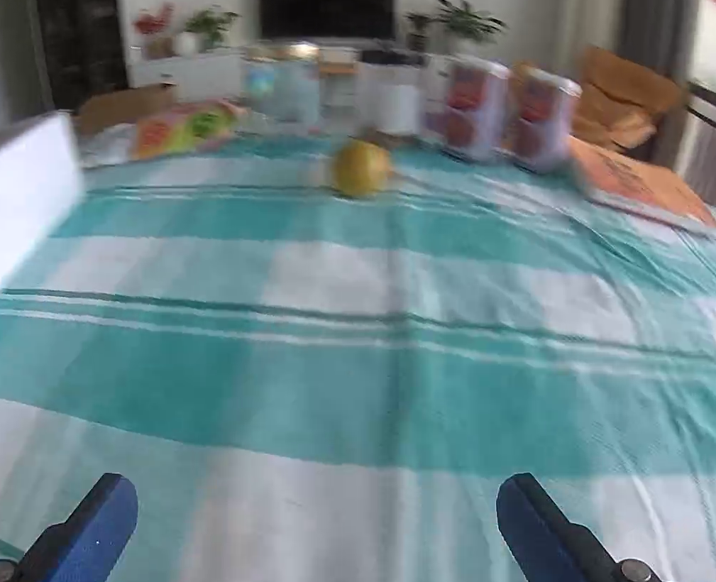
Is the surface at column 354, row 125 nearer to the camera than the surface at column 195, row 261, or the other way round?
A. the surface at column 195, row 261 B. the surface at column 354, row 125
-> A
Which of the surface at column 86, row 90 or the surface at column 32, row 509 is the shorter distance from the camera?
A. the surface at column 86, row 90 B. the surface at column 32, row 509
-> B
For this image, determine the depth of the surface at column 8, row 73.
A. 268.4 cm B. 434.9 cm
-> A
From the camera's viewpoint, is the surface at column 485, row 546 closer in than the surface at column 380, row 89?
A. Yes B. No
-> A
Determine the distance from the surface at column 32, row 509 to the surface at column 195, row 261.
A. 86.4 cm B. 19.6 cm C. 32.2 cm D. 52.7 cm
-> B
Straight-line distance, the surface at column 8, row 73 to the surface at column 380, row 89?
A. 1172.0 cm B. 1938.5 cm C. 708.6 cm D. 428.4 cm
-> D
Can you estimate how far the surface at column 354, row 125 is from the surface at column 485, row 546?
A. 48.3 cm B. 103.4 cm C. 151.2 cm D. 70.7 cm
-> A
